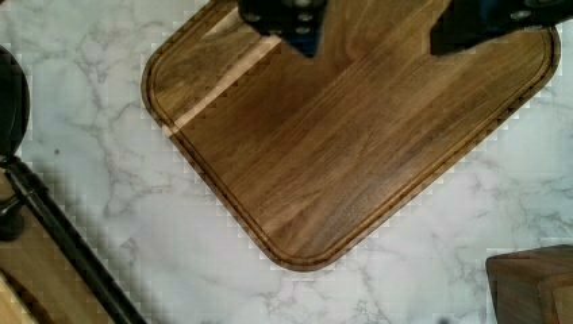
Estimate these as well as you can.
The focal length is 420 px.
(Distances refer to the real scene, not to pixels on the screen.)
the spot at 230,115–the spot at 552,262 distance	344 mm.
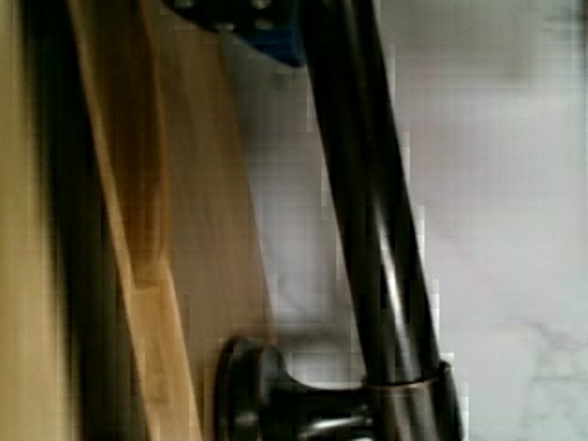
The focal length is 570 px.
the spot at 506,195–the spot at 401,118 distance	54 mm.
